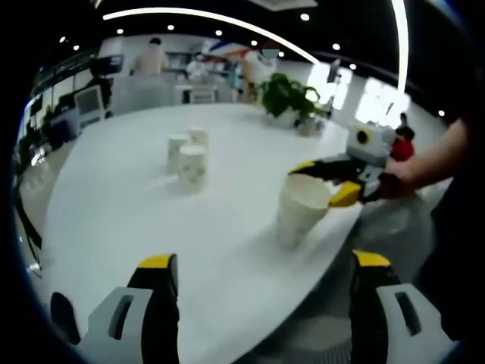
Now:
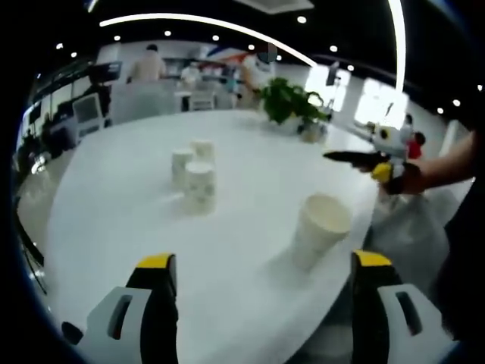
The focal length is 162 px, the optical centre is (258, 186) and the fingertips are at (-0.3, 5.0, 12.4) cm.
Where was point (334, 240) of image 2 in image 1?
[315, 217]
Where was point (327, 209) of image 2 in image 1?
[308, 187]
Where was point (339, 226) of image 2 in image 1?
[319, 202]
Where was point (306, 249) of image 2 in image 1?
[288, 231]
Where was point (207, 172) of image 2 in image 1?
[199, 154]
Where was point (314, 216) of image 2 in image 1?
[294, 195]
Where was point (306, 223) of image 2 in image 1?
[286, 204]
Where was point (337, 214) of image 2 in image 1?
[318, 191]
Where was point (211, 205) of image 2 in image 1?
[202, 185]
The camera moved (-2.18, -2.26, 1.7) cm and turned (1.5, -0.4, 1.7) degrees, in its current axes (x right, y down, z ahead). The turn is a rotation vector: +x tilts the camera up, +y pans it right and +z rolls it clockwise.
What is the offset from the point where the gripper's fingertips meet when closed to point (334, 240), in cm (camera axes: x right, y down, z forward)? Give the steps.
Match in image 1: (315, 217)
Lens distortion: too large to triangulate
Depth by eye ≈ 17.4 cm
Right of the camera ≈ 9.3 cm
Down from the camera ≈ 6.5 cm
From the fingertips = (right, down, depth) − fingertips = (9.3, 6.5, 17.4) − (-0.3, 5.0, 12.4) = (9.6, 1.5, 5.0) cm
Between the fingers? no
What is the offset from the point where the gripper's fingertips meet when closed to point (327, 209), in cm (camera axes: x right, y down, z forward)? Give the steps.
Match in image 1: (308, 187)
Lens distortion: too large to triangulate
Depth by eye ≈ 20.6 cm
Right of the camera ≈ 9.5 cm
Down from the camera ≈ 3.2 cm
From the fingertips = (right, down, depth) − fingertips = (9.5, 3.2, 20.6) − (-0.3, 5.0, 12.4) = (9.8, -1.8, 8.2) cm
Between the fingers? no
